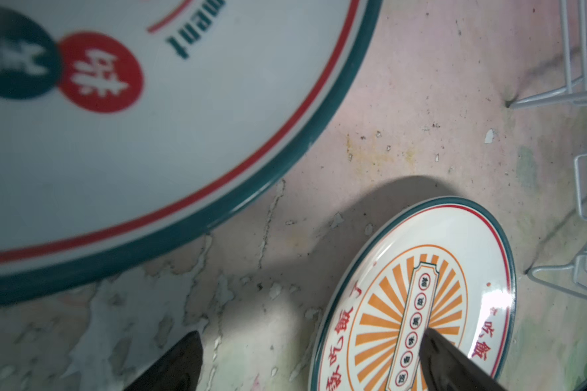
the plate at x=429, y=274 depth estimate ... 155mm
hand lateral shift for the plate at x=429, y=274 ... 85mm right
